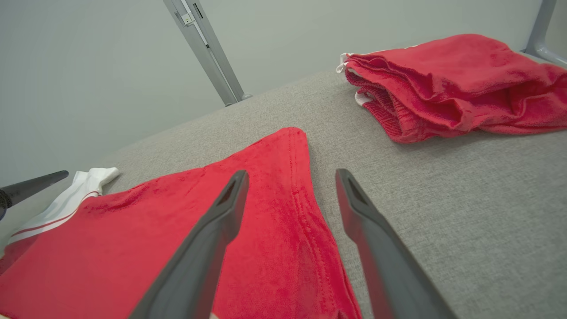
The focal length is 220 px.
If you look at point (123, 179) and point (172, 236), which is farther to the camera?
point (123, 179)

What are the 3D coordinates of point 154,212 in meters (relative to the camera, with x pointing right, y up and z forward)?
(-0.129, -0.053, 0.217)

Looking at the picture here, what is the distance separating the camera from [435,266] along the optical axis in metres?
0.124

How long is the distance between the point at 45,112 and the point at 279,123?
73.1cm

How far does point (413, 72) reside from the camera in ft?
0.525

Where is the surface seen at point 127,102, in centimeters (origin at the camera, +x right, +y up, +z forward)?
(-43.8, 16.2, 60.7)

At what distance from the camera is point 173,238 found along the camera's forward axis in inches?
7.34

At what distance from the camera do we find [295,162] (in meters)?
0.191

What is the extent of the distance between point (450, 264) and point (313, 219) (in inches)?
3.27

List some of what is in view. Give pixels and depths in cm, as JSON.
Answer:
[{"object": "hem", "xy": [306, 213], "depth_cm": 15.5}]

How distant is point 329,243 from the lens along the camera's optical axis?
0.139m

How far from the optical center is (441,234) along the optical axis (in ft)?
0.439

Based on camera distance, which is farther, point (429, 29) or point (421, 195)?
point (429, 29)

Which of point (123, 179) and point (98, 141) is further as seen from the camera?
point (98, 141)

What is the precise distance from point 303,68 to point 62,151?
0.800m

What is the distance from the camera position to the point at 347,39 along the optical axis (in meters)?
0.571

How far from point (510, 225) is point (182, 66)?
2.184 ft

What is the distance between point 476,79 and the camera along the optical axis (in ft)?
0.493
